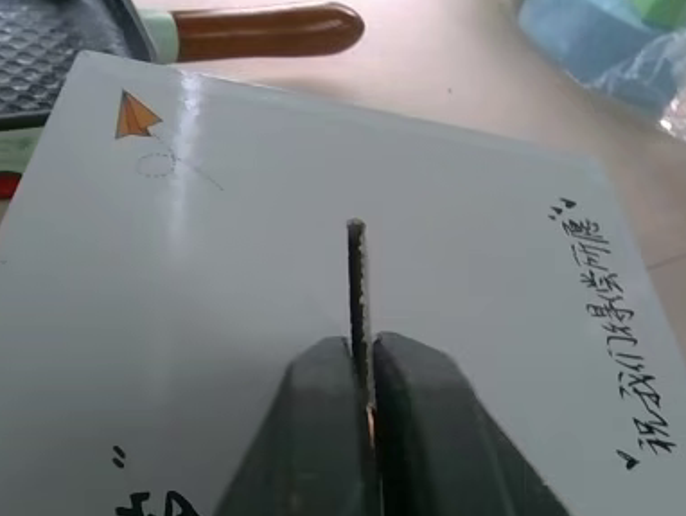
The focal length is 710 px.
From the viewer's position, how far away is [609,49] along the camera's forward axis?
1.665 ft

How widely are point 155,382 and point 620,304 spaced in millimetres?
92

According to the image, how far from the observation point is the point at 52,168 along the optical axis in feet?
0.434

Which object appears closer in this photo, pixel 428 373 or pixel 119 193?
pixel 428 373

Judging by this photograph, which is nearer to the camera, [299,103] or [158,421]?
[158,421]

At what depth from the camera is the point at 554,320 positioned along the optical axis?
13.5 centimetres

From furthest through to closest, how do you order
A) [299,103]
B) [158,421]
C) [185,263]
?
[299,103] > [185,263] > [158,421]

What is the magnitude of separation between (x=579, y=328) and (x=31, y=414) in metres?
0.098

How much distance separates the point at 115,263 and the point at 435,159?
0.257ft

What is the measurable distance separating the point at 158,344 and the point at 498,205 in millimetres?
83

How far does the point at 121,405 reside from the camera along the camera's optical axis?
0.101m

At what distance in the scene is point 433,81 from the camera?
0.487 meters

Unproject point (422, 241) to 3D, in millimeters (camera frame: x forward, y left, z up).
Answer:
(143, -16, 3)

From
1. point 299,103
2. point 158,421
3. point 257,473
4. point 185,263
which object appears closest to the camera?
point 257,473

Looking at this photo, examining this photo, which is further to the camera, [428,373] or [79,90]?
[79,90]

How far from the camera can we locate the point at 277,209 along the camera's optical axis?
0.140 metres

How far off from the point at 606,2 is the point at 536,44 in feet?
0.201

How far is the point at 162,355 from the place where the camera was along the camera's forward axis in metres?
0.109

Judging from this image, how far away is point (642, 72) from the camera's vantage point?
0.501 metres

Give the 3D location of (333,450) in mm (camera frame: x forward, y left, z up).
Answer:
(71, 1, -20)

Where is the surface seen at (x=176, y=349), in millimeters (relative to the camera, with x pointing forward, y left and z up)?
(110, 27, -15)

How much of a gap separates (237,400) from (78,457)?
0.025 m

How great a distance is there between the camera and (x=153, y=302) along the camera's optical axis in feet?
0.383
